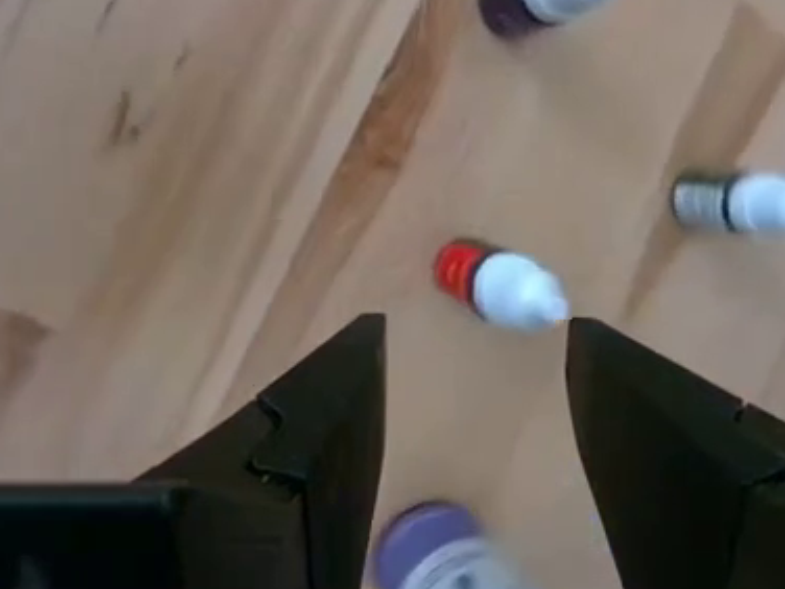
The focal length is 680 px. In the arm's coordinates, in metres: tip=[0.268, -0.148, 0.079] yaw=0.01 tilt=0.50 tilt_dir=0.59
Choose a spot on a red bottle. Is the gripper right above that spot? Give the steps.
Red bottle: pixel (495, 283)
Where the gripper would land: (345, 283)
Offset right in the image: about 0.027 m
Offset up in the image: about 0.003 m
Image right, in the arm's axes = (cos(yaw), sin(yaw)) = (cos(0.01), sin(0.01)) = (1.000, 0.010)
Image up, in the arm's axes = (-sin(yaw), cos(yaw)) = (-0.010, 1.000)
Move = offset right * image right + offset up * image up = 0.027 * (1.000, 0.010) + 0.003 * (-0.010, 1.000) = (0.027, 0.003) m
Goal = tip + move = (0.268, -0.148) + (0.027, 0.003) = (0.295, -0.145) m
Length of the move = sqrt(0.027^2 + 0.003^2) = 0.027 m
Lined up (within 0.02 m)? 0.027 >= 0.02, so no
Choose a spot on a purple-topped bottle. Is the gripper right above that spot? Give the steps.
Purple-topped bottle: pixel (443, 564)
Where the gripper would land: (345, 283)
Offset right in the image: about 0.020 m
Offset up in the image: about -0.073 m
Image right, in the arm's axes = (cos(yaw), sin(yaw)) = (cos(0.01), sin(0.01)) = (1.000, 0.010)
Image up, in the arm's axes = (-sin(yaw), cos(yaw)) = (-0.010, 1.000)
Move = offset right * image right + offset up * image up = 0.020 * (1.000, 0.010) + (-0.073) * (-0.010, 1.000) = (0.021, -0.073) m
Goal = tip + move = (0.268, -0.148) + (0.021, -0.073) = (0.289, -0.221) m
Length of the move = sqrt(0.021^2 + (-0.073)^2) = 0.076 m
Lined up (within 0.02 m)? 0.076 >= 0.02, so no
